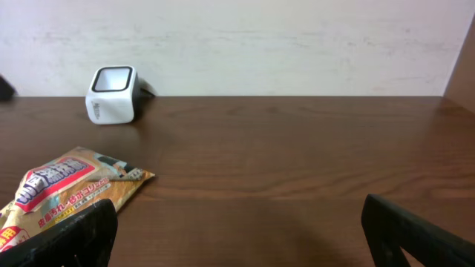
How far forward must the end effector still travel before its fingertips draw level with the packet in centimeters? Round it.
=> ~15 cm.
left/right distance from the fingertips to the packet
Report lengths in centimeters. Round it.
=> 17 cm left.
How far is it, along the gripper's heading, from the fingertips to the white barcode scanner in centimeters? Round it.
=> ~37 cm.
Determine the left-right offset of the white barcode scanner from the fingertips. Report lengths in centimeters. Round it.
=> 24 cm left.
